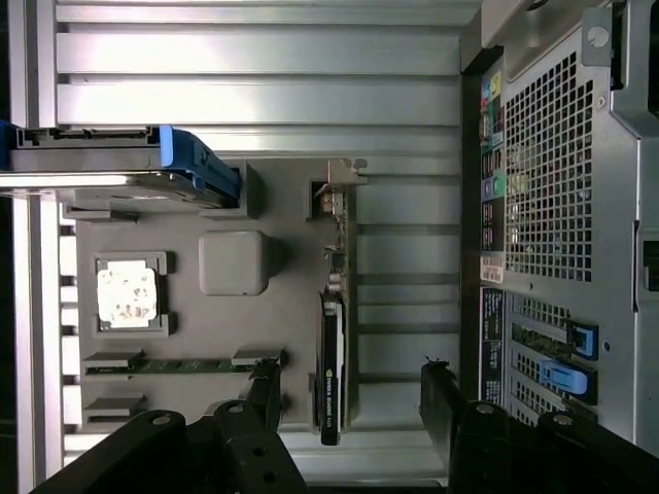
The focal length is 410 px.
**Question:** which one closer to camera, the processor at pixel (126, 290) or the card at pixel (332, 349)?
**Answer:** The card

**Question:** The raised block at pixel (234, 261) — depth?
**Answer:** 17.6 centimetres

**Question:** What depth would a depth sensor at the camera report for the memory stick at pixel (175, 363)?
**Answer:** 30.4 centimetres

**Question:** The case wall at pixel (556, 155) — depth?
**Answer:** 21.0 centimetres

**Question:** How far back from the lens is the point at (233, 185)?
**Answer:** 26.4 centimetres

**Question:** Depth check: which is nearer the camera, the point at (55, 71) or the point at (561, 365)?
**Answer:** The point at (561, 365)

**Question:** closer to camera: the point at (643, 42) or the point at (128, 348)?
**Answer:** The point at (643, 42)

**Question:** Give an estimate of the distance between the case wall at pixel (556, 155) and the memory stick at pixel (175, 363).
**Answer:** 28.6 centimetres

